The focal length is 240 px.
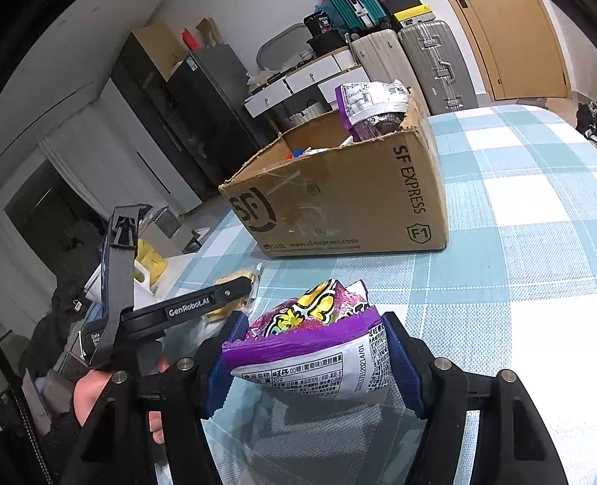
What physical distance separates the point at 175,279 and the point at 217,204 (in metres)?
2.29

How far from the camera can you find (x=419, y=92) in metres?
1.32

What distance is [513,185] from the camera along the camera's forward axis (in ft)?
0.58

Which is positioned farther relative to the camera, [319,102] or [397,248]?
[319,102]

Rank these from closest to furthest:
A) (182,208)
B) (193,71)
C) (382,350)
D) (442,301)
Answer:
1. (382,350)
2. (442,301)
3. (193,71)
4. (182,208)

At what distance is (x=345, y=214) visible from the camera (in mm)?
203

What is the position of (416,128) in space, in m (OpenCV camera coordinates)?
(0.073, -0.074, 0.128)

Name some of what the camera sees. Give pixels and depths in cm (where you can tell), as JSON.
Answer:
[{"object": "purple candy bag", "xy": [314, 346], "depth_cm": 8.6}, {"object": "cracker pack", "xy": [236, 306]}, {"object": "open cardboard box", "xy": [342, 204], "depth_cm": 19.6}]

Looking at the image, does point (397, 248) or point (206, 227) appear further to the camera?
point (206, 227)

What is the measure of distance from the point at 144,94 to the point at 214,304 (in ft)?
11.36

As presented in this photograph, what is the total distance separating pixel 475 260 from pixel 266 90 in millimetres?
2141

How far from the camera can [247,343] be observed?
8.8 centimetres

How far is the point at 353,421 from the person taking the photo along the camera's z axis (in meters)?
0.12

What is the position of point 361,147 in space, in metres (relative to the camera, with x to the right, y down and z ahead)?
(0.042, -0.064, 0.150)

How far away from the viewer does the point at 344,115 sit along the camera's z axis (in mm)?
228

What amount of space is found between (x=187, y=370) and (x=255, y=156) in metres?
0.29

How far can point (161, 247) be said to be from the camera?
1.36 meters

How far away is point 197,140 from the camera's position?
253.4 cm
